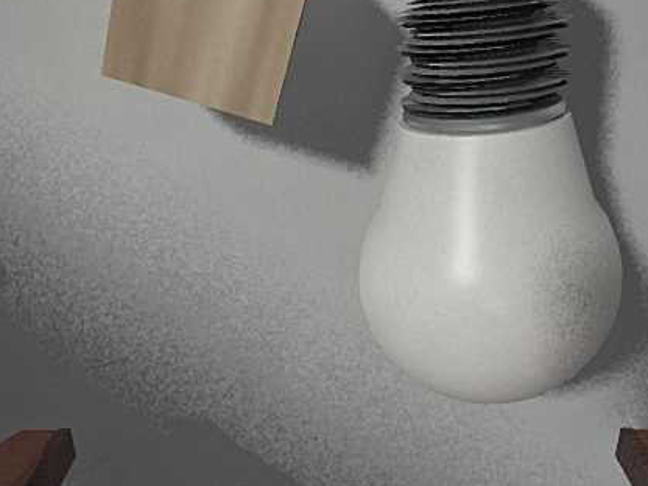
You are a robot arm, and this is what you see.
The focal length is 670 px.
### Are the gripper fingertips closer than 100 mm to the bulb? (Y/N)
Y

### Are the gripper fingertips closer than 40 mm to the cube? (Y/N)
N

